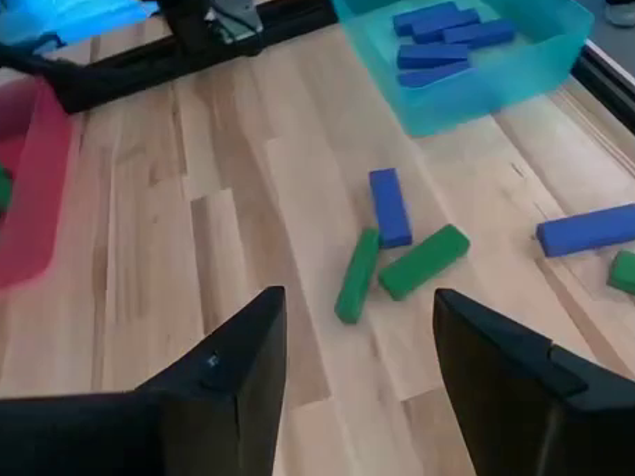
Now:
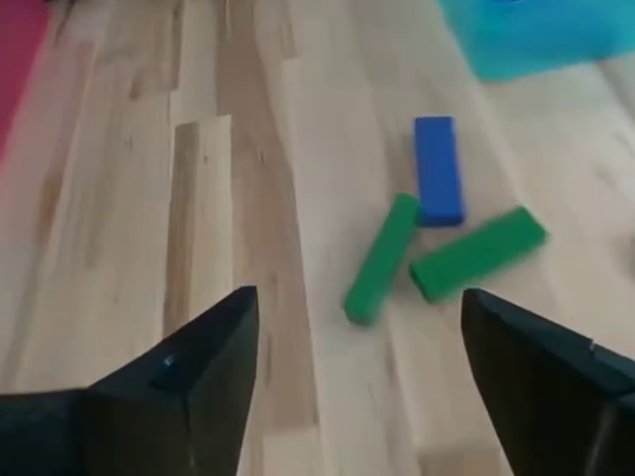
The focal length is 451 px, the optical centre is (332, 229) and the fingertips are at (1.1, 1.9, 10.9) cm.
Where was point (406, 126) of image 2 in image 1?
[364, 179]
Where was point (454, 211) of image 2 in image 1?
[405, 234]
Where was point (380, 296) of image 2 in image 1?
[361, 301]
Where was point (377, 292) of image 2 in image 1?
[358, 298]
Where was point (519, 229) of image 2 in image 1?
[450, 241]
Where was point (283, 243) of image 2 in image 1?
[285, 274]
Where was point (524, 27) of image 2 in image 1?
[436, 99]
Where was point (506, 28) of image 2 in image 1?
[428, 100]
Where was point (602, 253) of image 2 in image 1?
[509, 249]
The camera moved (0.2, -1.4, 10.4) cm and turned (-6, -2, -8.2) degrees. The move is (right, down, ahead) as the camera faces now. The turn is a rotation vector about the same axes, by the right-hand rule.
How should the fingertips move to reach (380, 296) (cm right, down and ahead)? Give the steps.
In image 1: (361, 301)
Lens distortion: small
With the camera's turn undone = (361, 301) rotated by (6, 2, 8.2) degrees = (369, 258)
Parallax in y = 258 - 296 = -38 px
Pixels from centre = 258 - 229 = 29 px
Depth = (focal length · move down - pixels from centre · move ahead) / parallax = (451 · (-1.4) - 29 · 10.4) / (-38) = (-631.4 - 301.6) / (-38) = -933 / (-38) = 24.6 cm
Right of the camera = (x - centre x) · depth / focal length = (380 - 332) · 24.6 / 451 = 2.6 cm
Down from the camera = (y - centre y) · depth / focal length = (296 - 229) · 24.6 / 451 = 3.7 cm
From the fingertips = (right, down, depth) - fingertips = (2.6, 3.7, 24.6) - (1.1, 1.9, 10.9) = (1.5, 1.8, 13.7) cm
Between the fingers? no
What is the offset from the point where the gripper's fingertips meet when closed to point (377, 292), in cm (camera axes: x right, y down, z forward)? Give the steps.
In image 1: (358, 298)
Lens distortion: small
With the camera's turn undone = (358, 298) rotated by (6, 2, 8.2) degrees = (367, 255)
Parallax in y = 255 - 292 = -37 px
Pixels from centre = 255 - 229 = 26 px
Depth = (focal length · move down - pixels from centre · move ahead) / parallax = (451 · (-1.4) - 26 · 10.4) / (-37) = (-631.4 - 270.4) / (-37) = -901.8 / (-37) = 24.4 cm
Right of the camera = (x - centre x) · depth / focal length = (377 - 332) · 24.4 / 451 = 2.4 cm
Down from the camera = (y - centre y) · depth / focal length = (292 - 229) · 24.4 / 451 = 3.4 cm
From the fingertips = (right, down, depth) - fingertips = (2.4, 3.4, 24.4) - (1.1, 1.9, 10.9) = (1.3, 1.5, 13.5) cm
Between the fingers? no
